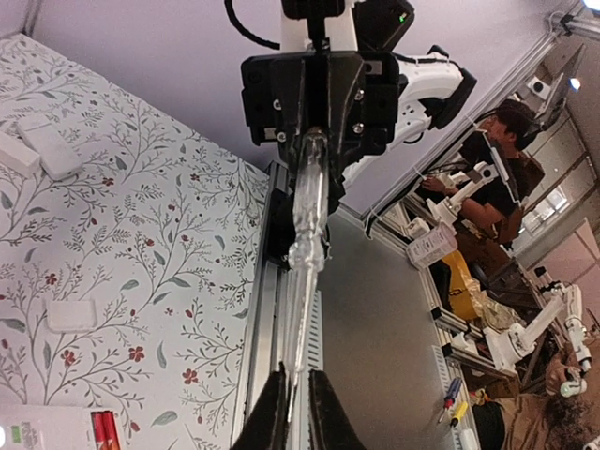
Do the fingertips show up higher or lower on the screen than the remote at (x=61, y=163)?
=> In the image, the fingertips appear lower than the remote at (x=61, y=163).
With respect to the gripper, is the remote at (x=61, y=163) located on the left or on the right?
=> Confirmed: left.
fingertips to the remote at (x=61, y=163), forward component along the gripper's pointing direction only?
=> 0.28 meters along the approach axis.
